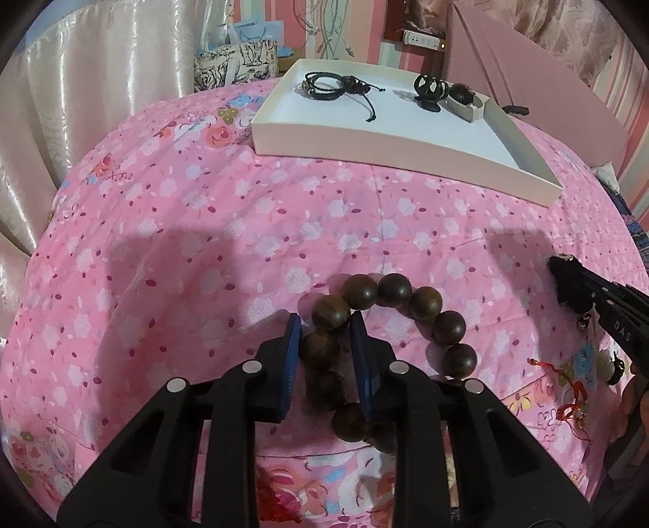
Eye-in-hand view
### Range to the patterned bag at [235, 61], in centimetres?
41.2 centimeters

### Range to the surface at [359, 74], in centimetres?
31.0 centimeters

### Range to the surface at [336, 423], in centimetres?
9.5 centimeters

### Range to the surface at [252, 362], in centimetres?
7.5 centimeters

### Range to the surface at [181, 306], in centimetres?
12.7 centimeters

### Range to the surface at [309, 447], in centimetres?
9.4 centimeters

